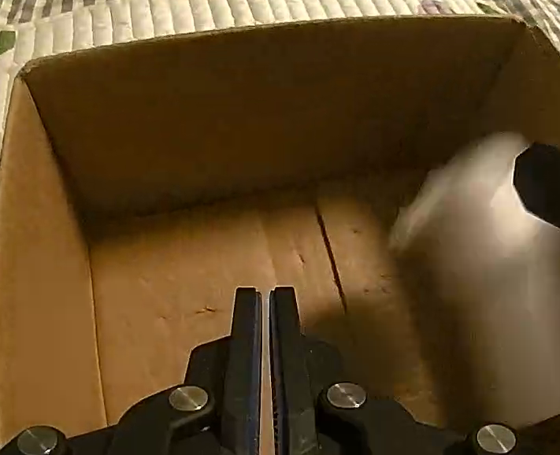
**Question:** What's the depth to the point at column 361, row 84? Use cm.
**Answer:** I'd estimate 19.9cm.

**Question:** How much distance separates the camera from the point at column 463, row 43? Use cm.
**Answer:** Maybe 19.2cm.

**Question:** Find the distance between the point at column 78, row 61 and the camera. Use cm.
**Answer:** Around 14.9cm.

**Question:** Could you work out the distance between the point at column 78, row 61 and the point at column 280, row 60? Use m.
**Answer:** Just about 0.075m.

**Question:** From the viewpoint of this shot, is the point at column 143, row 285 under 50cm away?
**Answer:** Yep

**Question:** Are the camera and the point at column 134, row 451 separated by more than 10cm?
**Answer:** Nope

